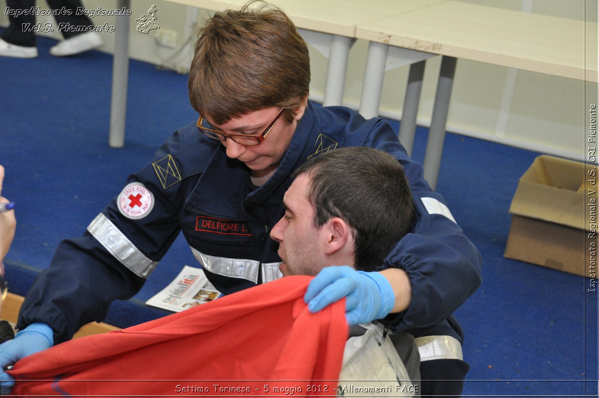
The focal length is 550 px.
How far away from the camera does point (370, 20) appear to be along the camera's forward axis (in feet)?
6.59

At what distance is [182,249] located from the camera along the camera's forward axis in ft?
7.95

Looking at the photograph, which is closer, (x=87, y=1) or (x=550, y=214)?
(x=550, y=214)

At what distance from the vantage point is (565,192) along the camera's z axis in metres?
2.32

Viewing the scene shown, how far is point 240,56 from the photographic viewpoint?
3.90 feet

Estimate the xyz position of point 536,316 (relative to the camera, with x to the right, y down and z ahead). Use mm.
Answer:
(959, 476, 2213)

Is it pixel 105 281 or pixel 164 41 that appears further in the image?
pixel 164 41

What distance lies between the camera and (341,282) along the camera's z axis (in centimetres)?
81

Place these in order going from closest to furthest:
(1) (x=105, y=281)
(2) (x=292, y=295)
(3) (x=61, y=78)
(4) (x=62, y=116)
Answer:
(2) (x=292, y=295) → (1) (x=105, y=281) → (4) (x=62, y=116) → (3) (x=61, y=78)

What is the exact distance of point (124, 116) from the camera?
3225 mm

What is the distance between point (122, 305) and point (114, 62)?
5.23 feet

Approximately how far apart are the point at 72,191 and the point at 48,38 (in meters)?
3.22

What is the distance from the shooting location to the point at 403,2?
2.66 meters

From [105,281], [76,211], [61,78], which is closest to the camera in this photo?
[105,281]

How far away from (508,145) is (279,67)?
3308 mm

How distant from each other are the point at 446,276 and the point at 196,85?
68cm

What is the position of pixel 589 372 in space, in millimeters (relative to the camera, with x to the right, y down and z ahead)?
(1021, 610, 1926)

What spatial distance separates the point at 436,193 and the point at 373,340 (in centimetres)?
41

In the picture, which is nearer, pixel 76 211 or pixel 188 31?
pixel 76 211

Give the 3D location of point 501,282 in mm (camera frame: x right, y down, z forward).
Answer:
(890, 370, 2414)

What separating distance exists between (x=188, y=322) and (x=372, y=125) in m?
0.73

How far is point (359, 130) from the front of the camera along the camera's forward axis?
1392 millimetres

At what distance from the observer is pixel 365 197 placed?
40.8 inches
